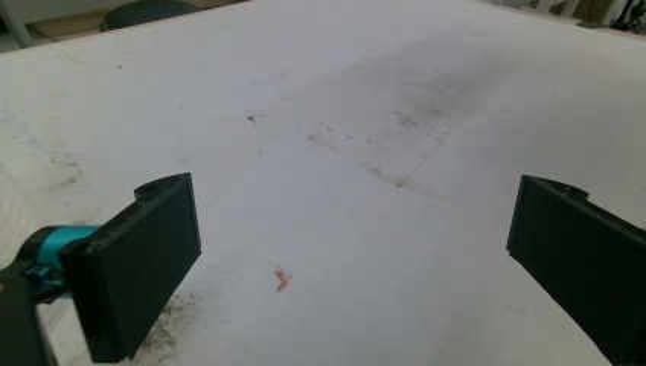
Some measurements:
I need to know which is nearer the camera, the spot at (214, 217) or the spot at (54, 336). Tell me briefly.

The spot at (54, 336).

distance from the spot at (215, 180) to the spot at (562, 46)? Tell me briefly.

Looks like 44.9 cm.

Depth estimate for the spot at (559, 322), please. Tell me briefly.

Maybe 14.1 cm.

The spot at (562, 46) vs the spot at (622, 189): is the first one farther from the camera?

yes

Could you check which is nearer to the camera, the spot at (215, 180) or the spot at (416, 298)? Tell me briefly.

I'd say the spot at (416, 298).

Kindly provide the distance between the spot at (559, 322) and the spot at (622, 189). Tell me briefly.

About 12.4 cm.

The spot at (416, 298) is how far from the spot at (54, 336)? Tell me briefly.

It's about 13.5 cm.

